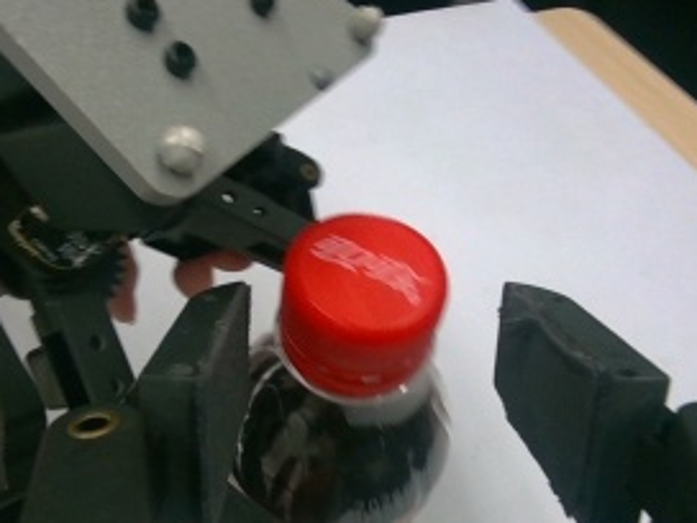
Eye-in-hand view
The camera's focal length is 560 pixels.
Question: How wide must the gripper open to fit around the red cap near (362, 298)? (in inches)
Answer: 1.0 in

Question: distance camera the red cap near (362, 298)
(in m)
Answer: 0.083 m

